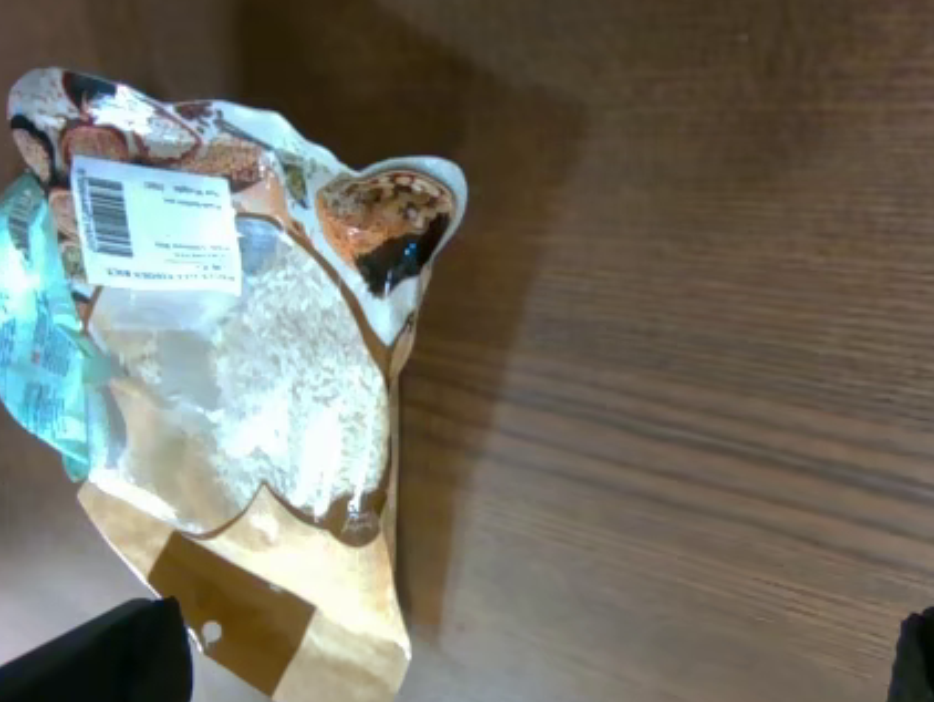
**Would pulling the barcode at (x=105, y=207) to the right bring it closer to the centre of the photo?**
Yes.

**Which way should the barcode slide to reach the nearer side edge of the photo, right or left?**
Left.

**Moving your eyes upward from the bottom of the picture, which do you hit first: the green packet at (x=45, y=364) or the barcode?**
The green packet.

